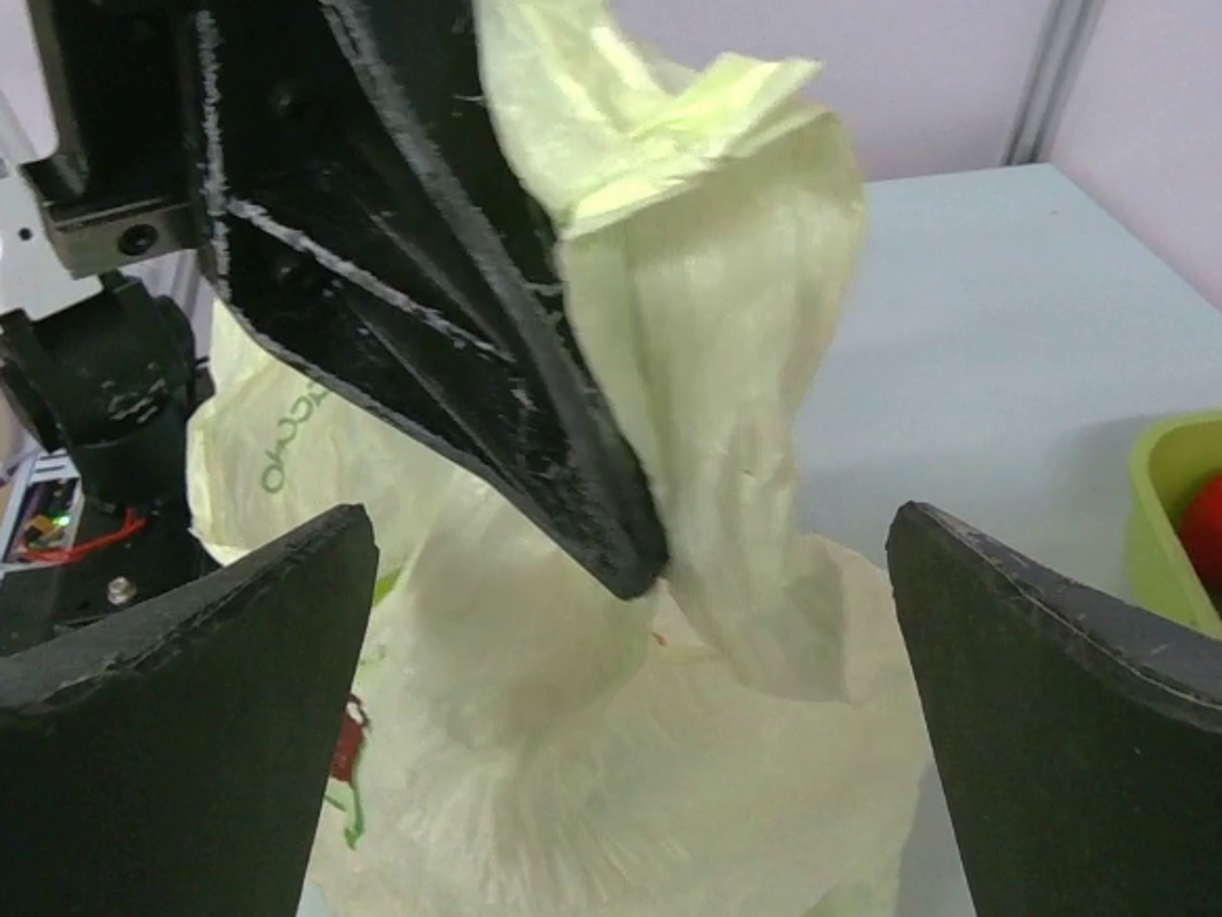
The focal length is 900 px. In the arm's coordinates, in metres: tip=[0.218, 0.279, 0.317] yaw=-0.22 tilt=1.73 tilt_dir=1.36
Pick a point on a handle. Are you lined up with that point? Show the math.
Handle: at (691, 269)
Spot straight below the gripper: (630, 521)
Offset right in the image ≈ 0.005 m
Offset up in the image ≈ -0.010 m, ignoring height (the point only appears above the landing spot because of the viewpoint)
Image right, in the arm's axes = (cos(yaw), sin(yaw)) = (cos(-0.22), sin(-0.22)) = (0.976, -0.218)
Image up, in the arm's axes = (-sin(yaw), cos(yaw)) = (0.218, 0.976)
Move = offset right × image right + offset up × image up = 0.005 × (0.976, -0.218) + (-0.010) × (0.218, 0.976) = (0.003, -0.011) m
Goal = tip + move = (0.218, 0.279) + (0.003, -0.011) = (0.221, 0.268) m
Distance to move = √(0.003² + (-0.011)²) = 0.011 m
Lined up (within 0.02 m)? 0.011 < 0.02, so yes
